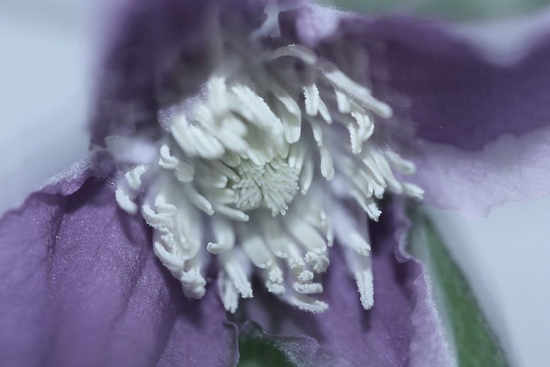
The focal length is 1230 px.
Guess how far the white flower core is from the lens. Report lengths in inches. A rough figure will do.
4 inches
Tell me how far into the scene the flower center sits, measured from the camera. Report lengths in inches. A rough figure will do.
4 inches
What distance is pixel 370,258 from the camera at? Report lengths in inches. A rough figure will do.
4 inches
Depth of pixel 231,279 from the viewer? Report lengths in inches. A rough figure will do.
4 inches
